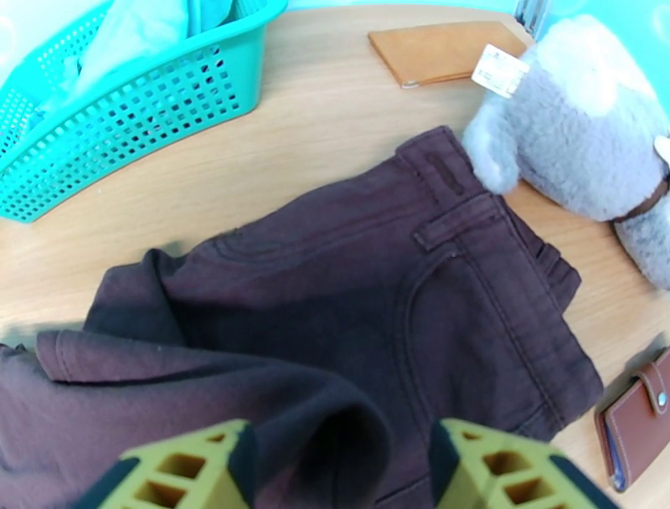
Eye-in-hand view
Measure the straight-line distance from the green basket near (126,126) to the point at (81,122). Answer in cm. The vector from the green basket near (126,126) to the point at (81,122) has a length of 3.9 centimetres.
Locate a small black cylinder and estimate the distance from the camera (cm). I don't see a small black cylinder.
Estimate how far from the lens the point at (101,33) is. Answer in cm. The camera depth at the point at (101,33) is 19.5 centimetres.
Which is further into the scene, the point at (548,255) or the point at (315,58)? In terms of distance to the camera, between the point at (548,255) and the point at (315,58) the larger belongs to the point at (315,58).
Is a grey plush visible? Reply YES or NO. YES.
